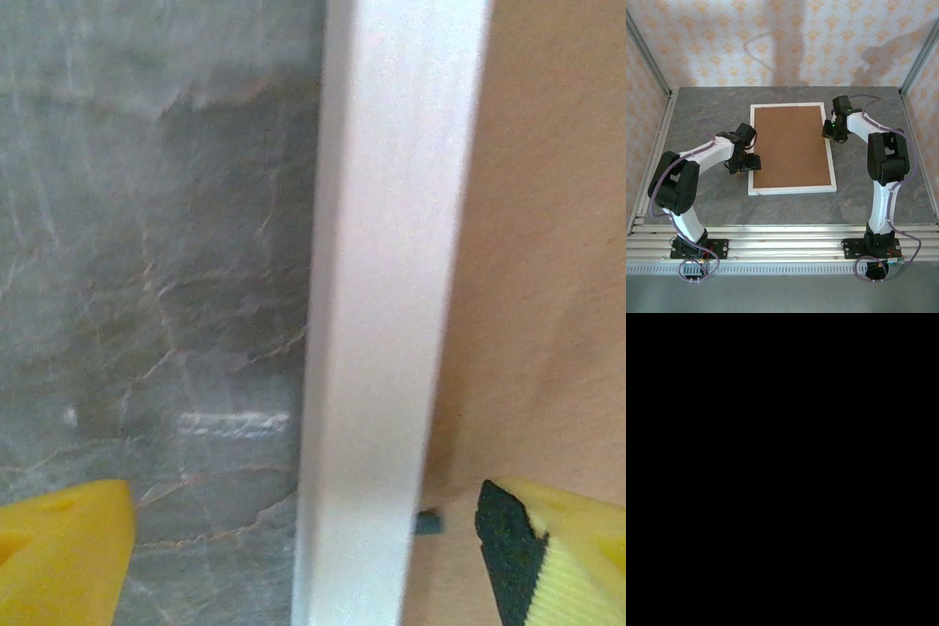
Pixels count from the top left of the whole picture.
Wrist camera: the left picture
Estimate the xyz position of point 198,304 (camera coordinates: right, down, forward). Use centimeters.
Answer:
(-2.3, -0.2, 10.1)

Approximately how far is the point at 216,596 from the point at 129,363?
0.066m

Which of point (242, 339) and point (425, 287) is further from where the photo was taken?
point (242, 339)

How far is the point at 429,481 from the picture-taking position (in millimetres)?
123

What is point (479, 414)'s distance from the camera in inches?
4.66

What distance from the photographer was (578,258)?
0.357 feet

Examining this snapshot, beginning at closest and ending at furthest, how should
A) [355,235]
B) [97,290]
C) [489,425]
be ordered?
[355,235]
[97,290]
[489,425]

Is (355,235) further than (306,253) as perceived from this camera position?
No

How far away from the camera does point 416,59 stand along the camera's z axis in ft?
0.215

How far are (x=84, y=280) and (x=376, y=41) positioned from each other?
0.067 m

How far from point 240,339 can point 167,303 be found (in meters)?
0.016

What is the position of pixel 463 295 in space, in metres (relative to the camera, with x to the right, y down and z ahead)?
(0.031, -0.004, 0.108)

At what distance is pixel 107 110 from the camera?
0.088 m

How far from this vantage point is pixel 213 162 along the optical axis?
0.305 feet

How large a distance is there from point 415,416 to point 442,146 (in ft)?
0.139

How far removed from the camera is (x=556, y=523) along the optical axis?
7.2cm

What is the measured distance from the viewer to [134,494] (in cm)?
11.4

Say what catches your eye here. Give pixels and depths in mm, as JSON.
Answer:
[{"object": "board", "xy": [594, 261], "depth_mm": 109}]
